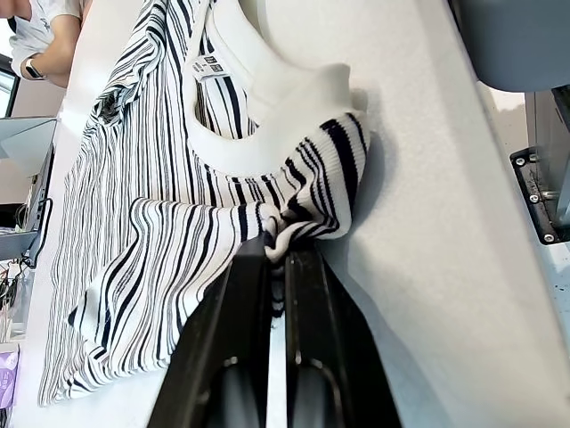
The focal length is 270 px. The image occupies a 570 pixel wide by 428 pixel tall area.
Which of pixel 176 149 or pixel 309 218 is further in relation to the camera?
pixel 176 149

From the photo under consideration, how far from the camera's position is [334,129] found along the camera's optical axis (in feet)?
0.265

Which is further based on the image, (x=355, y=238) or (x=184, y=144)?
(x=184, y=144)

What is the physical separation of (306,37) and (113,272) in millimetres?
193

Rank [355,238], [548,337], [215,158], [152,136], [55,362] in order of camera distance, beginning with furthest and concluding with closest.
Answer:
[55,362] > [152,136] > [215,158] > [355,238] > [548,337]

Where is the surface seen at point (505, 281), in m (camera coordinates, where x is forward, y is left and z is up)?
(0.065, -0.053, -0.013)

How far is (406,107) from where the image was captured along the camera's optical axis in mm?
86

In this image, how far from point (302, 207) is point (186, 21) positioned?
19.8cm

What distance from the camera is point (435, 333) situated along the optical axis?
0.072 m

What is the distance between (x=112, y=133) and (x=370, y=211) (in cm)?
29.8

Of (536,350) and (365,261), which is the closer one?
(536,350)

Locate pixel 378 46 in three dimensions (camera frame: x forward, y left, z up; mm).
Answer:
(98, -33, 66)

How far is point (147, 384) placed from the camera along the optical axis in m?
0.159

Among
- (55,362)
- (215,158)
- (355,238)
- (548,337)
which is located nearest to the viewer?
(548,337)

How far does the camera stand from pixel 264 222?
0.101 m

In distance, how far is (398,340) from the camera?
0.253 feet

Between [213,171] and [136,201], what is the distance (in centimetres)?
8.3

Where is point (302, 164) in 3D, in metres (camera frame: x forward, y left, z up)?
(0.089, -0.005, 0.021)

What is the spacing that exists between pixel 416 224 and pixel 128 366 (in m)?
0.182

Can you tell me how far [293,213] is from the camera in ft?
0.280

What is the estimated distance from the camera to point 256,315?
6.2cm

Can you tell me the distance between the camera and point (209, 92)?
0.508 ft

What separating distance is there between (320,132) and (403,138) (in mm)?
27
